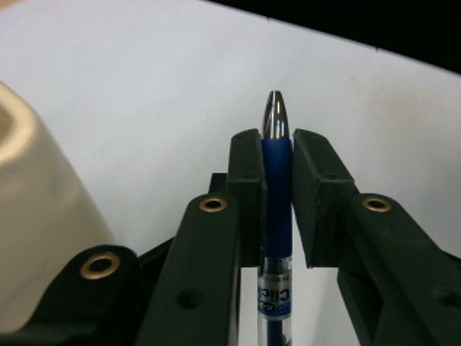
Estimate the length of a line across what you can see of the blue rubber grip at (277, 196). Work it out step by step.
True span ≈ 3.7 cm
Edges: (277, 140), (277, 258)
Span in the image = 258 − 140 = 118 px
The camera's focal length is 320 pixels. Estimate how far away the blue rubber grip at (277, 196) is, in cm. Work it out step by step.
Depth = focal length × true span / span in the image = 320 × 3.7 / 118 = 10.0 cm
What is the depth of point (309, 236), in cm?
8.7
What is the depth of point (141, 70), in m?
0.286
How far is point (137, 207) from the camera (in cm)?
20.3
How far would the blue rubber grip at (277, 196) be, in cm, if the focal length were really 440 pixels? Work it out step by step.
Depth = focal length × true span / span in the image = 440 × 3.7 / 118 = 13.8 cm
